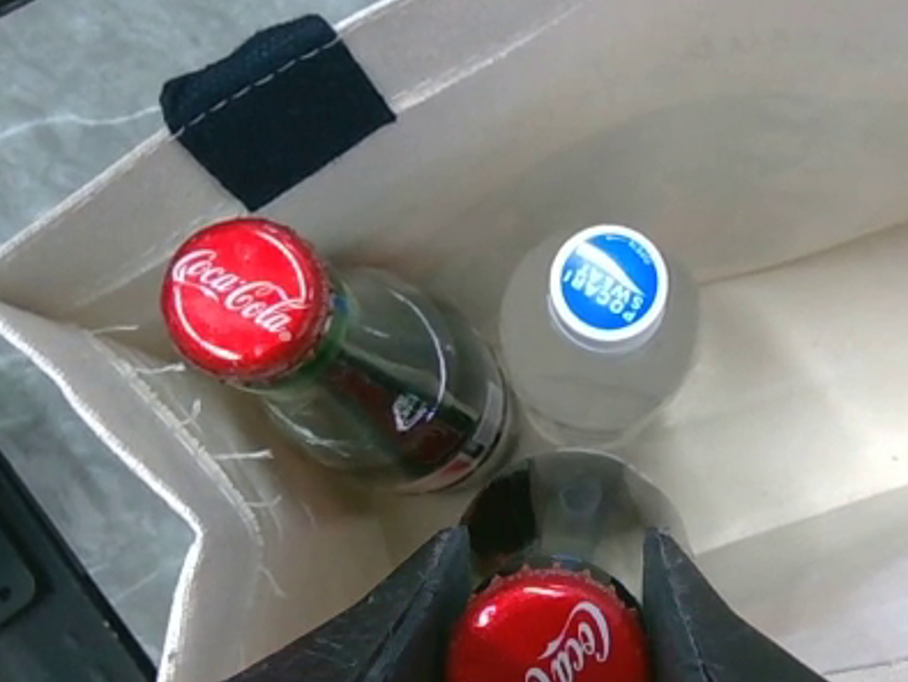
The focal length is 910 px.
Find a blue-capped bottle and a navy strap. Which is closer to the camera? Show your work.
Blue-capped bottle: pixel (598, 326), depth ≈ 22.4 cm
Navy strap: pixel (263, 118), depth ≈ 18.1 cm
Depths: 18.1 < 22.4
Answer: navy strap
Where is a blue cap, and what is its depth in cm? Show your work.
Location: (607, 275)
Edges: (608, 226), (608, 349)
Size in pixels = 349 - 226 = 123 px
Physical size ≈ 3.0 cm
Depth = focal length × physical size / size in pixels = 910 × 3.0 / 123 = 22.2 cm
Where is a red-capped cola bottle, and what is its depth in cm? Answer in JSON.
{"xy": [367, 367], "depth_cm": 20.0}
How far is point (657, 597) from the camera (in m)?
0.126
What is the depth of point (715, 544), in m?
0.426
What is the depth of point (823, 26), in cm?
24.8
